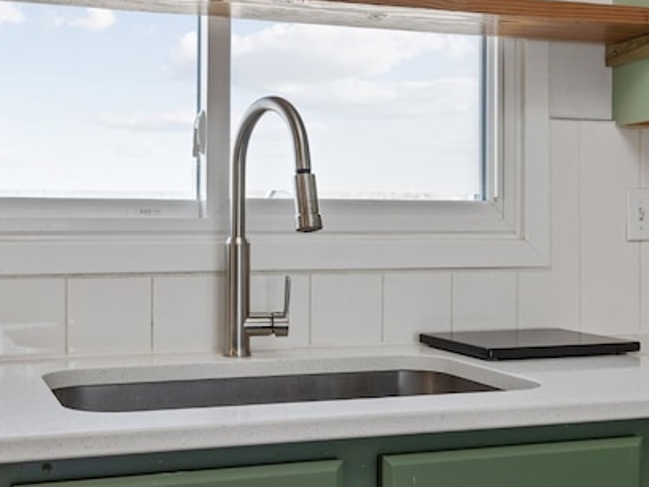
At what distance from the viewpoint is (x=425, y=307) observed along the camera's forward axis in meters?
1.78

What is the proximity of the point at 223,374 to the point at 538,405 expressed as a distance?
55cm

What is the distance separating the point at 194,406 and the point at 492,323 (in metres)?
0.65

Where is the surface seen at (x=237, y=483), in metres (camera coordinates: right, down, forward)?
(-0.10, 0.28, 1.05)

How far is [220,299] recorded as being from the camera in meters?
1.64

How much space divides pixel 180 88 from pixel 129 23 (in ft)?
0.50

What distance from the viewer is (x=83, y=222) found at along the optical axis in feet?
5.17

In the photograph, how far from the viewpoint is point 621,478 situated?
4.04 ft

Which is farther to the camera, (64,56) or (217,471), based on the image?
(64,56)

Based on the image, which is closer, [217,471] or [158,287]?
[217,471]

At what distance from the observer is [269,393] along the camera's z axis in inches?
61.3

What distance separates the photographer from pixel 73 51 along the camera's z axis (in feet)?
5.34

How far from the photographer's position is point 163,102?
1.69m

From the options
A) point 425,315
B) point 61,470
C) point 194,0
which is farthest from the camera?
point 425,315

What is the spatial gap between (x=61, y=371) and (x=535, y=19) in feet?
3.38

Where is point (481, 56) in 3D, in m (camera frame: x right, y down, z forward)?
(0.32, -0.39, 1.90)

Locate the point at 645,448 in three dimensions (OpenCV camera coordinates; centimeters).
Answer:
(43, 27, 126)

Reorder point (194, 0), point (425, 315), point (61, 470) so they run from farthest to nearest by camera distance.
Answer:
point (425, 315) → point (194, 0) → point (61, 470)

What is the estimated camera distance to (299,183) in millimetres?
1398

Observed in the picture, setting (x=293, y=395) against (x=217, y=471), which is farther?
(x=293, y=395)

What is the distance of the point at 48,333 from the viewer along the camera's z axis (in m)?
1.53

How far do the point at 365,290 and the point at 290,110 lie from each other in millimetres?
423

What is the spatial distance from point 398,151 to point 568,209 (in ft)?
1.21
